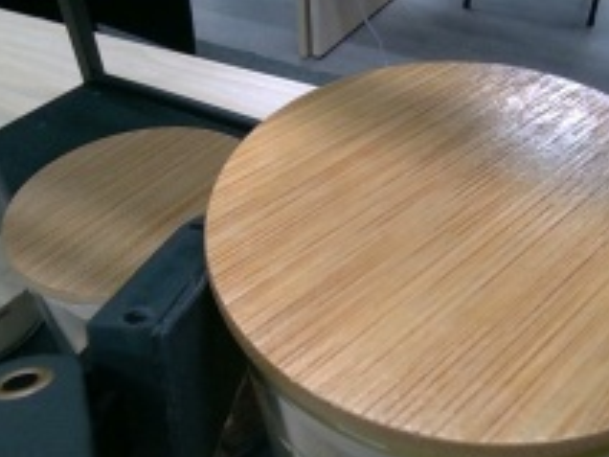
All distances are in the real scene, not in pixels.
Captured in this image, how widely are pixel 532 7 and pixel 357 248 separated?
228.3 centimetres

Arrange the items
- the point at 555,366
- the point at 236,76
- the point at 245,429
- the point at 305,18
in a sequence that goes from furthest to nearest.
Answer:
1. the point at 305,18
2. the point at 236,76
3. the point at 245,429
4. the point at 555,366

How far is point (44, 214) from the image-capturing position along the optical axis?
16.8 centimetres

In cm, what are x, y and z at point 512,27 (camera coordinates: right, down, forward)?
(68.2, -66.0, 194.7)

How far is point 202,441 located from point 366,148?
3.9cm

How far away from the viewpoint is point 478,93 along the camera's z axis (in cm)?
8.1

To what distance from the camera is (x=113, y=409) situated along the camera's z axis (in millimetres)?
67

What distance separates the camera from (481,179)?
2.74 inches

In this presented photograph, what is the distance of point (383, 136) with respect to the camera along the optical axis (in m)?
0.076

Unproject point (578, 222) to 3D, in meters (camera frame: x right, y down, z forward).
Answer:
(0.029, -0.001, 0.064)

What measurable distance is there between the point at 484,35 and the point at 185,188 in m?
1.928

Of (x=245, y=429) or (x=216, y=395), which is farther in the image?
(x=245, y=429)

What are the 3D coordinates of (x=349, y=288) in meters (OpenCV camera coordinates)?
(0.005, 0.006, 0.061)

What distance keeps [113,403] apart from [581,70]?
6.290ft

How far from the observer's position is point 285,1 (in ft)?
6.907

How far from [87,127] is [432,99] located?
0.313m

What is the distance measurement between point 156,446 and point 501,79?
0.063m

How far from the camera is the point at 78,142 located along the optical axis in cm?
35.1

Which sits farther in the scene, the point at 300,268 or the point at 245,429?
the point at 245,429

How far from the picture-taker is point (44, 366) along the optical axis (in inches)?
2.69

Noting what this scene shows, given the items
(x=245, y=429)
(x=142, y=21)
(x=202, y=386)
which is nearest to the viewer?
(x=202, y=386)

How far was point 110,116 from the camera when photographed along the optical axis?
0.369m
